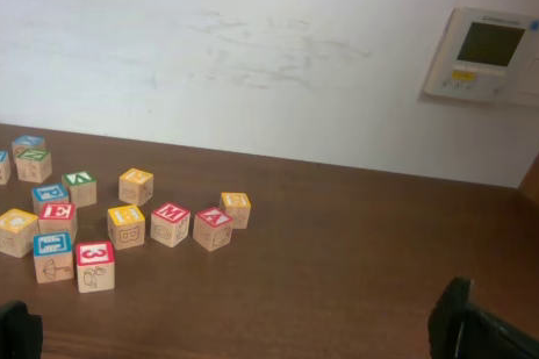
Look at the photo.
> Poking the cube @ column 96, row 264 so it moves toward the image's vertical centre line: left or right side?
left
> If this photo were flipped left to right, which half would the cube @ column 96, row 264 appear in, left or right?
right
